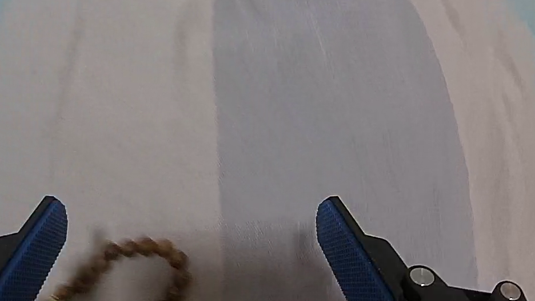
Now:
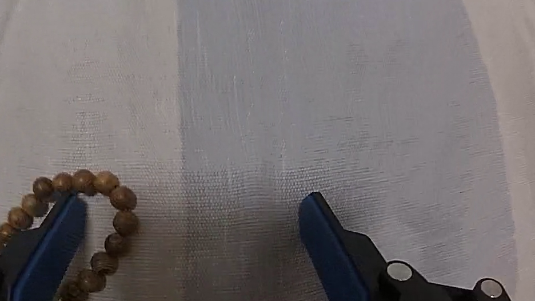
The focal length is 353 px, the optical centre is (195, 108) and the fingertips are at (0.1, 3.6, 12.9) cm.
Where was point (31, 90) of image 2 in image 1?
[93, 166]
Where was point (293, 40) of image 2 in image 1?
[308, 130]
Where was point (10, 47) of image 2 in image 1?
[69, 125]
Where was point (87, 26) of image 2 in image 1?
[139, 112]
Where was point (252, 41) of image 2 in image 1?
[276, 131]
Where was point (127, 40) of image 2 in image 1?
[174, 127]
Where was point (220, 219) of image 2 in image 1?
[251, 270]
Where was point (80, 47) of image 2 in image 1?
[134, 131]
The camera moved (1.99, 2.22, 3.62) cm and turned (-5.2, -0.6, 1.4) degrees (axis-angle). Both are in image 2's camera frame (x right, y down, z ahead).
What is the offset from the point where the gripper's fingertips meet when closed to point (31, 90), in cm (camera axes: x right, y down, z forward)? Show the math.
Match in image 1: (93, 166)
Lens distortion: too large to triangulate
Estimated depth: about 13.7 cm
Right of the camera: about -6.9 cm
Down from the camera: about -0.8 cm
Offset = (right, down, depth) - fingertips = (-6.9, -0.8, 13.7) - (0.1, 3.6, 12.9) = (-7.0, -4.4, 0.8) cm
Would the fingertips close on that exact spot? no
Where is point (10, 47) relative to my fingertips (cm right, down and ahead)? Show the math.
Match in image 1: (69, 125)
Lens distortion: too large to triangulate
Estimated depth: about 14.6 cm
Right of the camera: about -8.7 cm
Down from the camera: about -2.9 cm
Offset = (right, down, depth) - fingertips = (-8.7, -2.9, 14.6) - (0.1, 3.6, 12.9) = (-8.8, -6.5, 1.7) cm
Would the fingertips close on that exact spot? no
